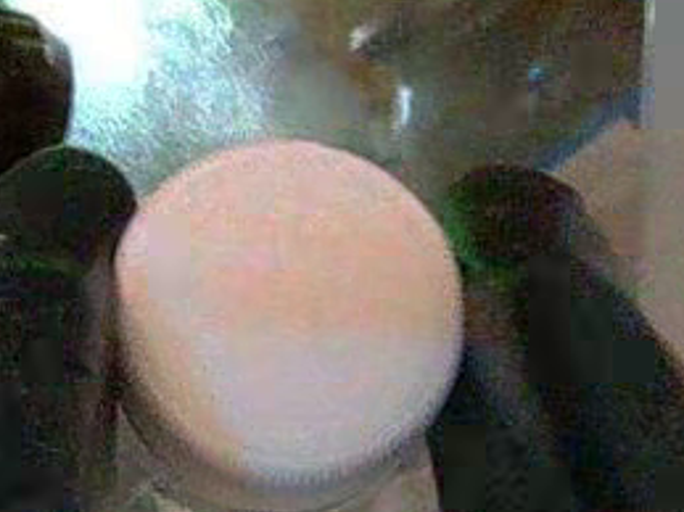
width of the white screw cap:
1 in
